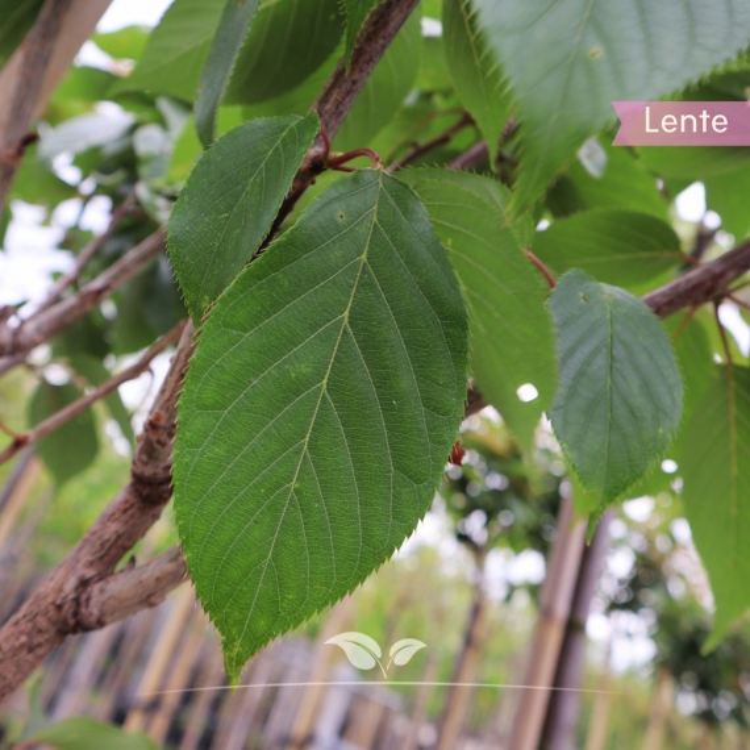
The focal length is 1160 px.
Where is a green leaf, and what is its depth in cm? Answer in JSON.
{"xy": [317, 411], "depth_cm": 23.7}
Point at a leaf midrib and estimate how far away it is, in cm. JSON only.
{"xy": [316, 409], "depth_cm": 23.7}
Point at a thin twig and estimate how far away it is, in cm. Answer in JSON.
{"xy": [87, 254], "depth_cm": 46.3}
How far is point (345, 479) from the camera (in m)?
0.238
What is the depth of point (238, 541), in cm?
23.3
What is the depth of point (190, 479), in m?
0.233
